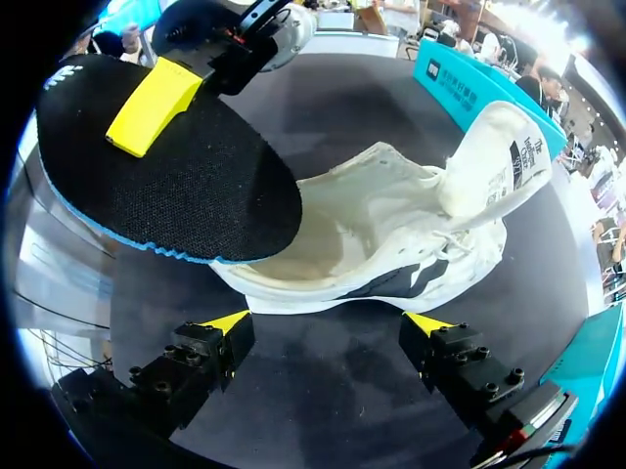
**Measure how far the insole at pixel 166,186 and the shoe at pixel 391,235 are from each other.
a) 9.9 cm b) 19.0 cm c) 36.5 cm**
a

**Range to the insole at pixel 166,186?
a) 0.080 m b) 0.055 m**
b

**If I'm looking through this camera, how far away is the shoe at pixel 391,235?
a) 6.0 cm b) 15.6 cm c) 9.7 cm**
c

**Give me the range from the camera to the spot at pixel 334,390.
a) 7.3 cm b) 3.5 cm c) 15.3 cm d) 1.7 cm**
c

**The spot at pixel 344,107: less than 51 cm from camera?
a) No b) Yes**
b

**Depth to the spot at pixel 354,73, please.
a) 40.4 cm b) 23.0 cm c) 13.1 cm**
a

